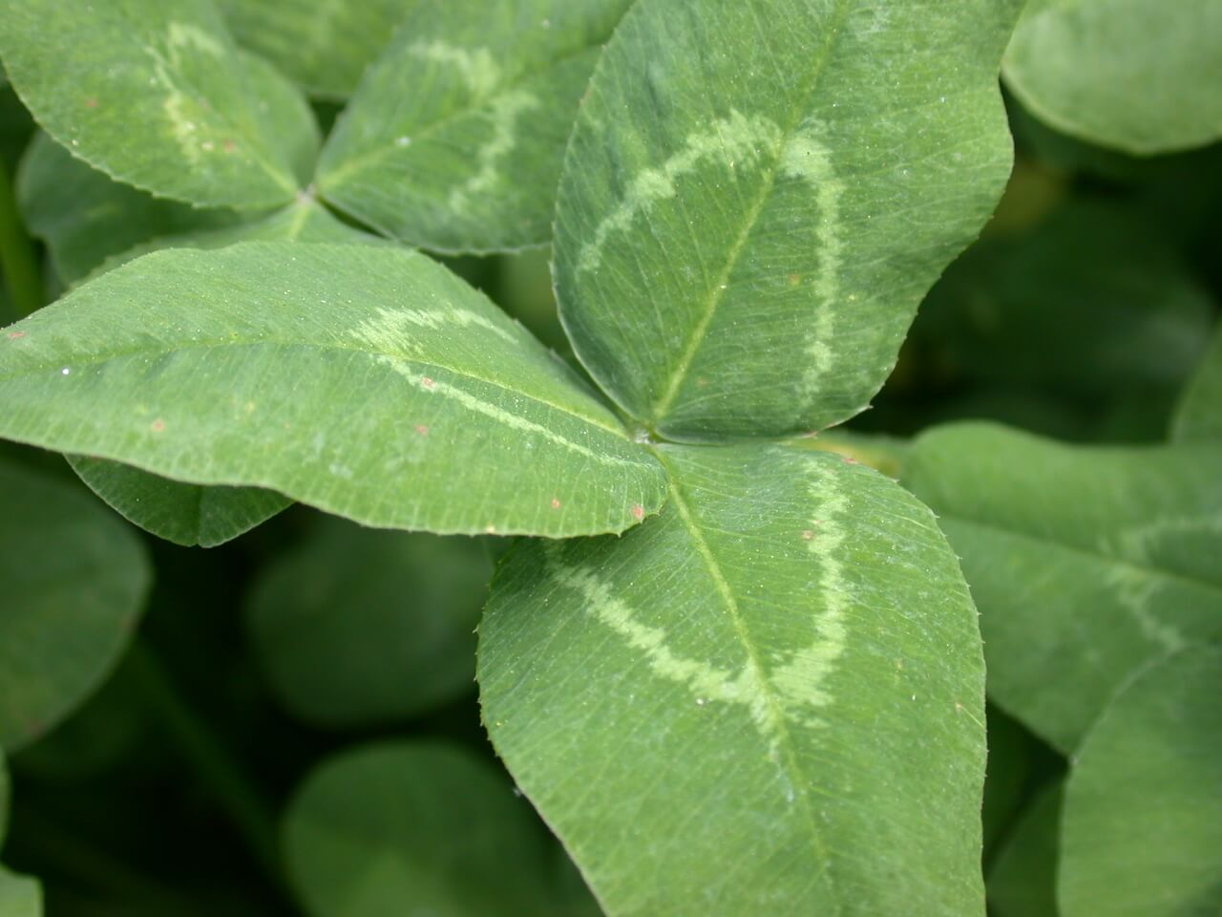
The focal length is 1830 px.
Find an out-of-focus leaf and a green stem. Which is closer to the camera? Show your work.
Out-of-focus leaf: pixel (1069, 309), depth: about 14.2 cm
Green stem: pixel (209, 762), depth: about 12.2 cm
Depths: 12.2 < 14.2
Answer: green stem
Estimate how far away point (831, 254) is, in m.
0.086
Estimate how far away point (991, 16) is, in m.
0.084
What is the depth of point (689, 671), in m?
0.079
